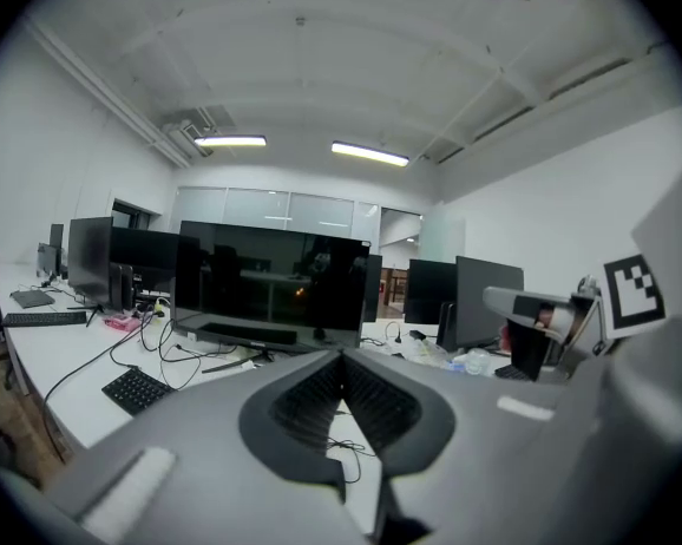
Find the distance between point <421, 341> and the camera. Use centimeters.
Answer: 80.7 centimeters
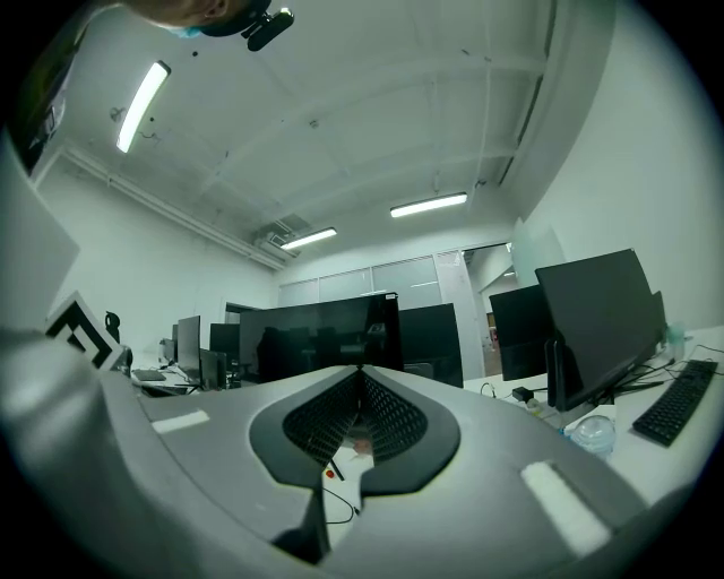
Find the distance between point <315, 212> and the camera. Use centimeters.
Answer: 327.1 centimeters
